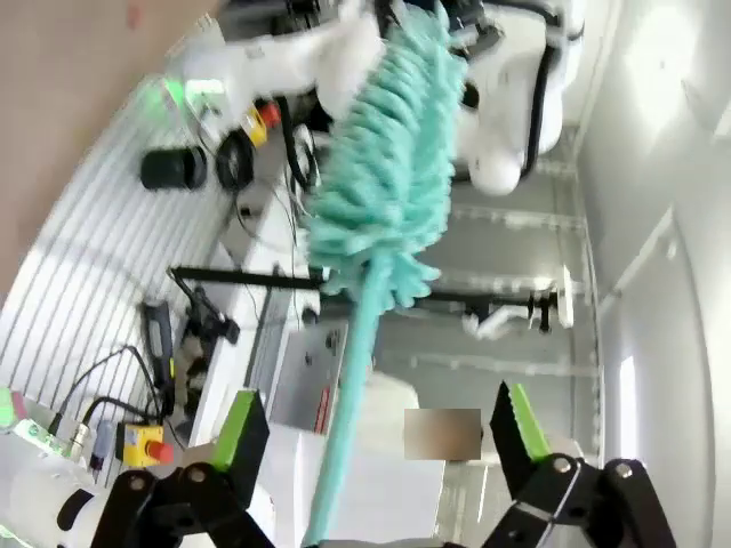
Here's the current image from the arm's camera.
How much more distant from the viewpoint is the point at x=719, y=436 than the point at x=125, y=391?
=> Looks like 0.66 m.
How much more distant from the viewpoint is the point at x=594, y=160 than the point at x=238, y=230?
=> Looks like 2.35 m.
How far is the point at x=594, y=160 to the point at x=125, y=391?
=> 4.01 m or so.
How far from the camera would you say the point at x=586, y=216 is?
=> The camera is 3.45 m from the point at x=586, y=216.
